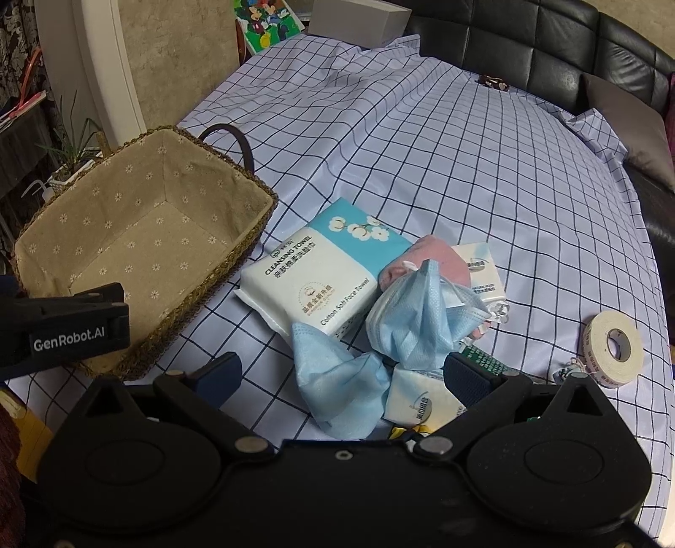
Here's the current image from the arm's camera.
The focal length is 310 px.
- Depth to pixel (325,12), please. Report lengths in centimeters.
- 58 cm.
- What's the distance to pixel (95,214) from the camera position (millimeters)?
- 250 mm.
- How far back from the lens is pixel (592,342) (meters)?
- 0.26 m.
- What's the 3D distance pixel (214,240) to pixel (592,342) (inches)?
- 17 in.
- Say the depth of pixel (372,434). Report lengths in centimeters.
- 24 cm.
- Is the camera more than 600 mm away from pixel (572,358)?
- Nope.
